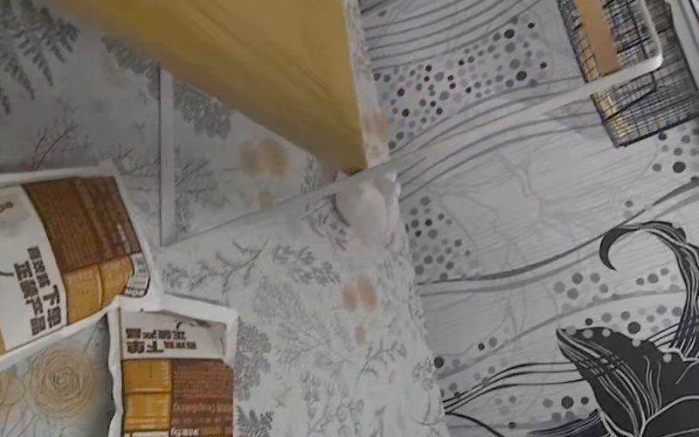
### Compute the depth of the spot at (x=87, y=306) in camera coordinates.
37.6 centimeters

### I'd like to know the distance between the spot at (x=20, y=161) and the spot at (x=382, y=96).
62.9 centimeters

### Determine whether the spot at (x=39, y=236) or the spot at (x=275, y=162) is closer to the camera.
the spot at (x=39, y=236)

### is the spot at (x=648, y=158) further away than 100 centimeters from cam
no

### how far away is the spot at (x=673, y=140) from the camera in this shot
72.0 centimeters

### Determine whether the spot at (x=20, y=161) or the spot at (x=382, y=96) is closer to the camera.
the spot at (x=20, y=161)

